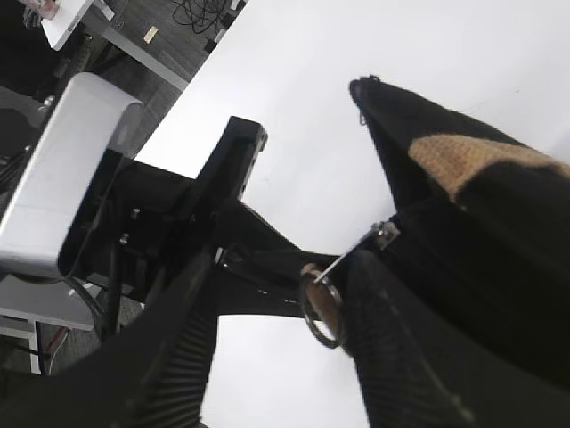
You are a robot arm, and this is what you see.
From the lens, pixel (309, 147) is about 44.7 centimeters away.
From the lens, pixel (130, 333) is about 8.0 centimeters away.
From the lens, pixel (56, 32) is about 157.0 centimeters away.
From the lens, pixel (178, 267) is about 20.3 centimeters away.
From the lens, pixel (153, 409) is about 6.5 centimeters away.
